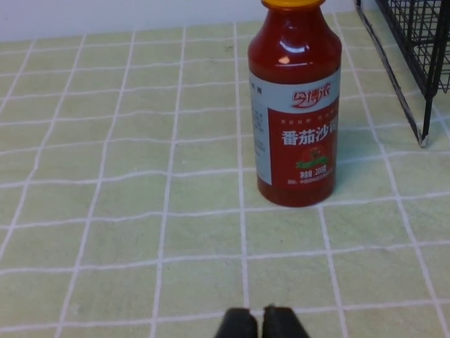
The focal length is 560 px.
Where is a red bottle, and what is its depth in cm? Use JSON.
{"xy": [295, 46], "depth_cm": 29.0}
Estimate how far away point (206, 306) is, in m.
0.30
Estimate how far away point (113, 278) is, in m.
0.32
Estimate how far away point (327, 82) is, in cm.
30.3
